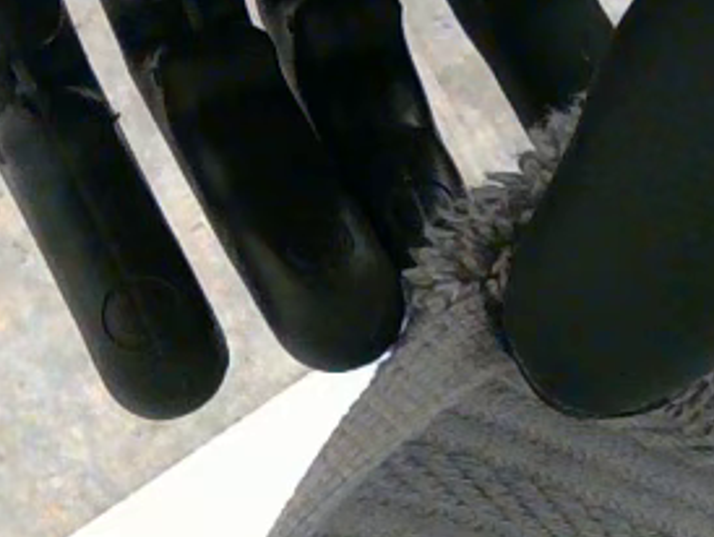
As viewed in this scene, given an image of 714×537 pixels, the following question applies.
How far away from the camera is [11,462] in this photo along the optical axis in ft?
2.186

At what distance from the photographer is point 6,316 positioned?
661 millimetres

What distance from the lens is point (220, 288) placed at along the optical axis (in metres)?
0.686

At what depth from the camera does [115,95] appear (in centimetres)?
66.7

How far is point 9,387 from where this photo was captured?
664mm

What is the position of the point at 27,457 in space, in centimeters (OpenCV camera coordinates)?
(-21.0, 12.2, 66.8)

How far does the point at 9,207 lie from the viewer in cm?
65.7

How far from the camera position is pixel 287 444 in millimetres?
585

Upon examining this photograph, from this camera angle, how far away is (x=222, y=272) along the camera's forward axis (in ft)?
2.245

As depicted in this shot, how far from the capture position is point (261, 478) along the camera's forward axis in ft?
1.813
